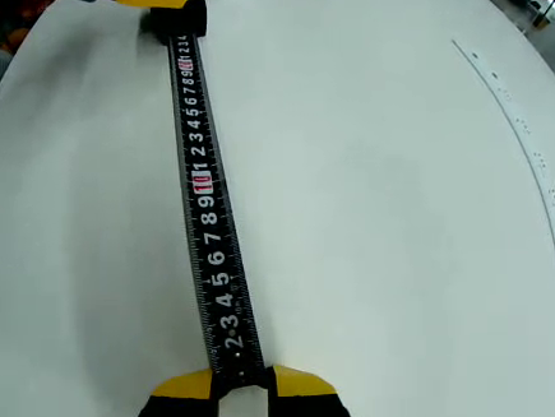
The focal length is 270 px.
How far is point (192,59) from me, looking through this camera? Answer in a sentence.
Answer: It's 17 centimetres away.
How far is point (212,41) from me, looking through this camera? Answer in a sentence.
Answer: It's 19 centimetres away.
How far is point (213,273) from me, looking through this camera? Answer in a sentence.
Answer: It's 11 centimetres away.
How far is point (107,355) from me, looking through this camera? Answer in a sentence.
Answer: It's 11 centimetres away.
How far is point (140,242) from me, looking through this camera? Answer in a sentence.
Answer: It's 13 centimetres away.
